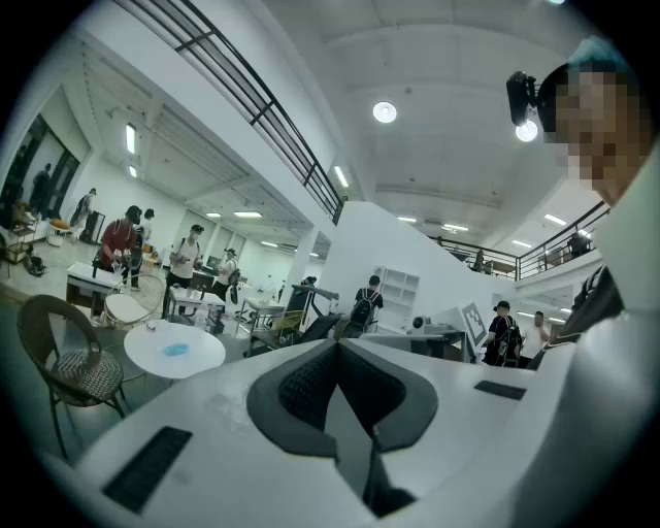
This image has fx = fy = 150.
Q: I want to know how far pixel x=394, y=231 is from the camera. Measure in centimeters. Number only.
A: 349.0
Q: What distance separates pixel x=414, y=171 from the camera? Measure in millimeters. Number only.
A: 4655
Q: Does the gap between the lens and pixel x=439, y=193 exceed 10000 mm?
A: no
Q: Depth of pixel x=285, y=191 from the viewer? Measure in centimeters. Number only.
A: 239.0
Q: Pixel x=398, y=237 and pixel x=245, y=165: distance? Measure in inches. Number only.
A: 127.6
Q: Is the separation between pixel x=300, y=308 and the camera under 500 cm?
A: yes
